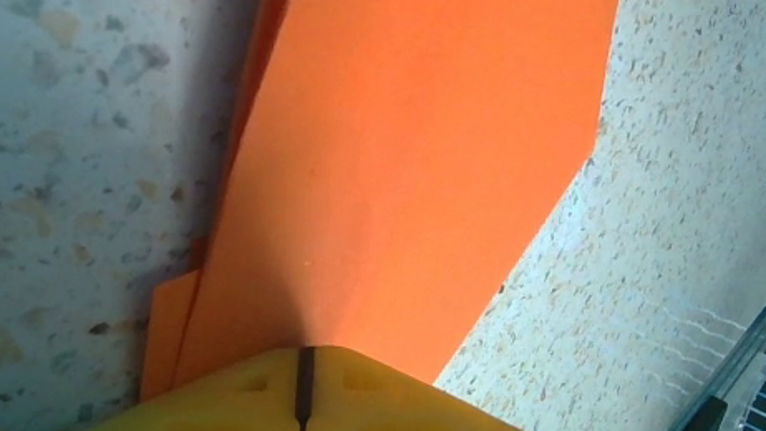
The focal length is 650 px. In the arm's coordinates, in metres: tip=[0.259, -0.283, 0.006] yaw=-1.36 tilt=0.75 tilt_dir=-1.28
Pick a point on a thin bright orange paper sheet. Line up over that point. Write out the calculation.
Thin bright orange paper sheet: at (423, 106)
Going straight down, the gripper lands at: (293, 376)
Gap right in the image ≈ 0.023 m
Gap up in the image ≈ 0.037 m
Image right, in the arm's axes = (cos(yaw), sin(yaw)) = (cos(-1.36), sin(-1.36)) = (0.209, -0.978)
Image up, in the arm's axes = (-sin(yaw), cos(yaw)) = (0.978, 0.209)
Move = gap right × image right + gap up × image up = 0.023 × (0.209, -0.978) + 0.037 × (0.978, 0.209) = (0.041, -0.015) m
New position = tip + move = (0.259, -0.283) + (0.041, -0.015) = (0.300, -0.298) m
Distance to move = √(0.041² + (-0.015)²) = 0.044 m
Lined up before the move (within 0.02 m)? 0.044 ≥ 0.02, so no
